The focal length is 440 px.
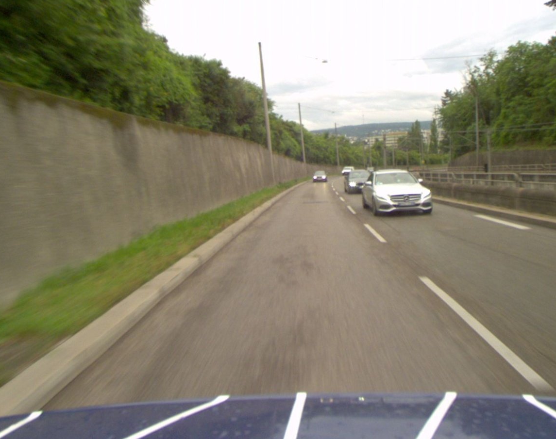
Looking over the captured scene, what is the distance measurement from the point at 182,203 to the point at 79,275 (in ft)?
18.6

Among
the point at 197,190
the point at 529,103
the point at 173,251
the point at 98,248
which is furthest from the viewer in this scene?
the point at 529,103

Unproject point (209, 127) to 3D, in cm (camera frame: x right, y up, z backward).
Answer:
(-336, 464, -2190)

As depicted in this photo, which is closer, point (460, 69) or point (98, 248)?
point (98, 248)

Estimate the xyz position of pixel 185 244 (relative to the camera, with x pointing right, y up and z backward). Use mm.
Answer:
(-1824, -459, -9129)

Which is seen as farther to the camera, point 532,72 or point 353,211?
point 532,72

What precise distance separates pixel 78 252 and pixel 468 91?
8030 cm

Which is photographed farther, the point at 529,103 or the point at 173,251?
the point at 529,103

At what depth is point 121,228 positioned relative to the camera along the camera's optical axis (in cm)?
811

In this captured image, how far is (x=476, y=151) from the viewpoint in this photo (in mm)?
67060

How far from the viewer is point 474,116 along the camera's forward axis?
3009 inches

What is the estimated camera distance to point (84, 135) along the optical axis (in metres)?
7.18

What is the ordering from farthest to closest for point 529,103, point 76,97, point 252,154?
point 529,103, point 252,154, point 76,97

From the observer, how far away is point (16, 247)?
537 cm

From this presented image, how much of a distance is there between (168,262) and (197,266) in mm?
485

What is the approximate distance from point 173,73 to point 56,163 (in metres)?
11.1

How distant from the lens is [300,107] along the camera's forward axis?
68.0 meters

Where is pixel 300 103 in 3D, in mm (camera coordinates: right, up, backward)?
(3656, 18018, -66724)

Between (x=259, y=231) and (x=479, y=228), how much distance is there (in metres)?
5.64

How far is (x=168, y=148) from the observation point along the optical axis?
443 inches

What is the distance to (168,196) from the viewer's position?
427 inches

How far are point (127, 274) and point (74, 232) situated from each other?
1.05 metres

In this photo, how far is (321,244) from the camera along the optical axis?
381 inches
